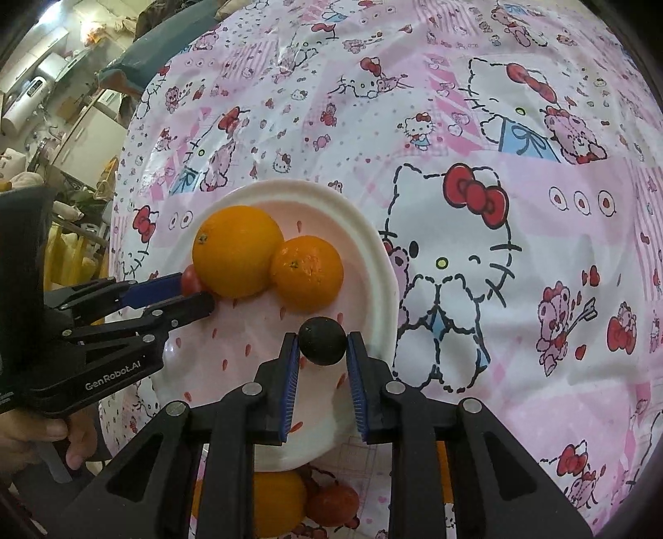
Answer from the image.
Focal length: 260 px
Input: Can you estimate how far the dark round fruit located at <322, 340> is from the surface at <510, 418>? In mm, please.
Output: 113
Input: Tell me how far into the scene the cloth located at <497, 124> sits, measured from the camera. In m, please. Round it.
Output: 0.13
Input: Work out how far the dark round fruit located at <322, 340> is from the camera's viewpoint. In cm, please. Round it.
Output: 11
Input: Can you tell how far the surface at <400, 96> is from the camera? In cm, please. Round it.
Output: 17
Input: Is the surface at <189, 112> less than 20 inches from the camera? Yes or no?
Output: Yes.
